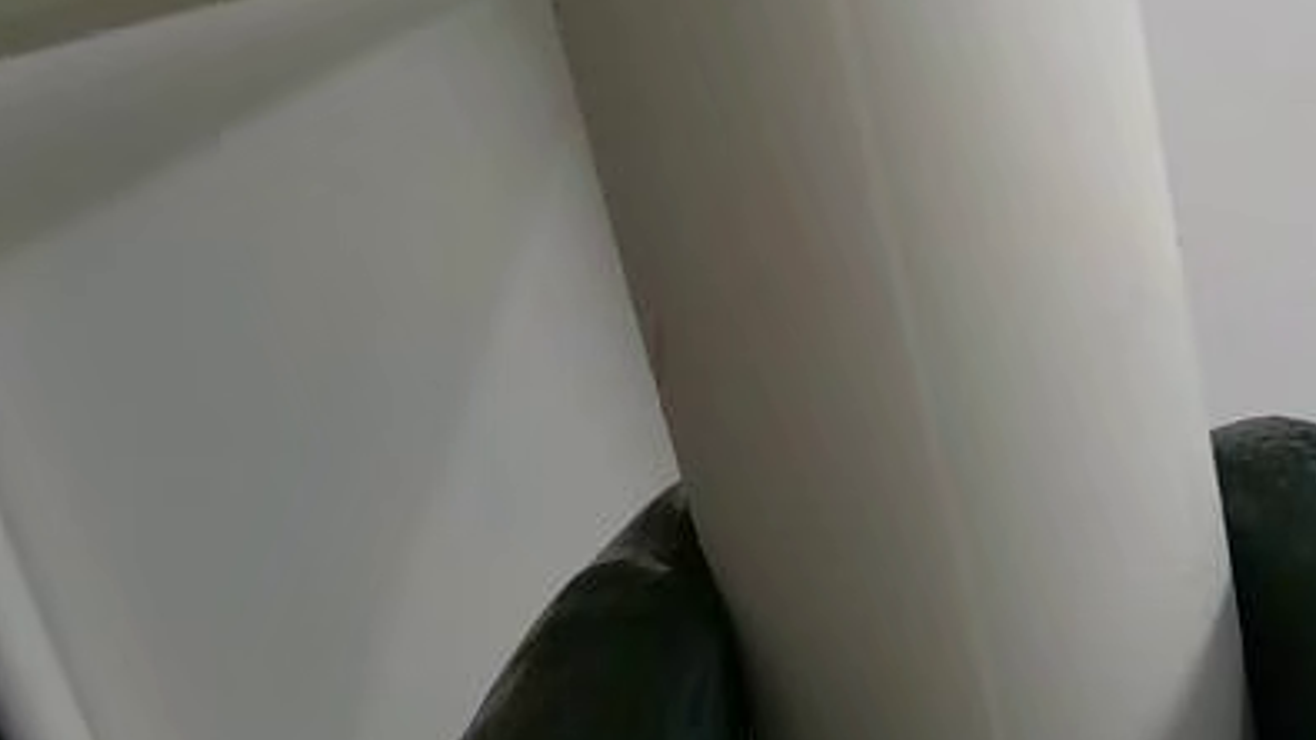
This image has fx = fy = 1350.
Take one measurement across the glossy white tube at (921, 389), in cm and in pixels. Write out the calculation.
True size ≈ 2.9 cm
Endpoints: (677, 439), (1186, 337)
Size in pixels = √((1186 - 677)² + (439 - 337)²) = 519 px
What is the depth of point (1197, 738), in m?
0.071
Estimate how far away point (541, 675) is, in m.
0.068
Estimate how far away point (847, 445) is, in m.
0.069
